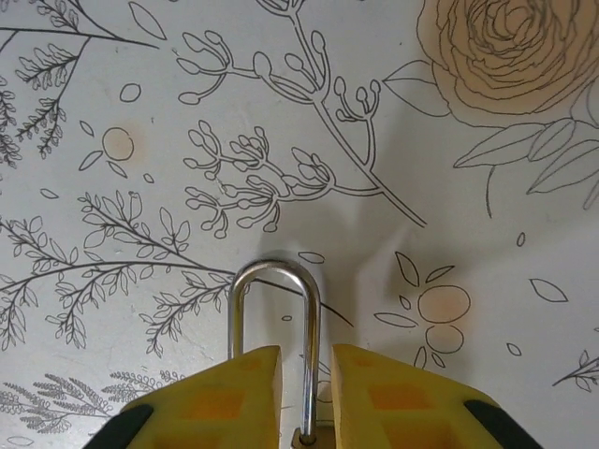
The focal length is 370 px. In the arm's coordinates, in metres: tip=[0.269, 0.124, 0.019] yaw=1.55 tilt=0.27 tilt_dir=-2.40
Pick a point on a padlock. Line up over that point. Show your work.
Padlock: at (309, 287)
Where the gripper would land: (311, 348)
Error right in the picture ≈ -0.001 m
Error up in the picture ≈ 0.017 m
Picture right, in the arm's axes = (cos(yaw), sin(yaw)) = (cos(1.55), sin(1.55)) = (0.021, 1.000)
Picture up, in the arm's axes = (-sin(yaw), cos(yaw)) = (-1.000, 0.021)
Move = error right * picture right + error up * picture up = -0.001 * (0.021, 1.000) + 0.017 * (-1.000, 0.021) = (-0.017, -0.001) m
New position = tip + move = (0.269, 0.124) + (-0.017, -0.001) = (0.252, 0.123) m
Distance to move = sqrt((-0.017)^2 + (-0.001)^2) = 0.017 m
Already lined up (within 0.02 m)? 0.017 < 0.02, so yes
